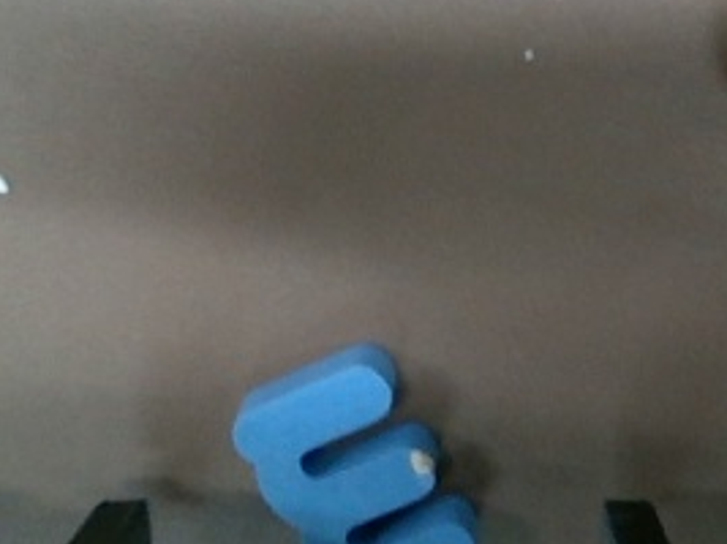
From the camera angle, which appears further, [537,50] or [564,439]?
[564,439]

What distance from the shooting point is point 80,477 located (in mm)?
164

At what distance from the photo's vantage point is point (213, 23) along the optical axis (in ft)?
0.451

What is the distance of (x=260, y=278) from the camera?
15.0 centimetres

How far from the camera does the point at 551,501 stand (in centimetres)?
16.1

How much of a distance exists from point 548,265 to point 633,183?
0.016 metres

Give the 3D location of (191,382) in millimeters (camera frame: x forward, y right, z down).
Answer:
(157, -24, 16)

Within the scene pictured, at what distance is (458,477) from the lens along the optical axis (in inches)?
6.31

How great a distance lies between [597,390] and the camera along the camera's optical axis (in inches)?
6.03

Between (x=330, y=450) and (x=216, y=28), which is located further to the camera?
(x=330, y=450)

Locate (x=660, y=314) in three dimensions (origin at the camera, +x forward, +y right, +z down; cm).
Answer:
(14.8, 4.2, 0.6)

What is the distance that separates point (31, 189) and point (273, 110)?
0.036 m

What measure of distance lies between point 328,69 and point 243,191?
0.068 ft

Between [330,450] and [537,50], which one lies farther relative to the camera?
[330,450]

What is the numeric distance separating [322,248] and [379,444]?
0.030 m

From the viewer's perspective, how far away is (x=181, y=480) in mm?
163

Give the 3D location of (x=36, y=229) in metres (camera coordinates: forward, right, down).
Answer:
(0.150, -0.045, -0.006)

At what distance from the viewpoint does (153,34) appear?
138 mm

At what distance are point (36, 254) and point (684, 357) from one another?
9.3 cm

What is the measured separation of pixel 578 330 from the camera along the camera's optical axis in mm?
150

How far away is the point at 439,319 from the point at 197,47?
0.165 feet
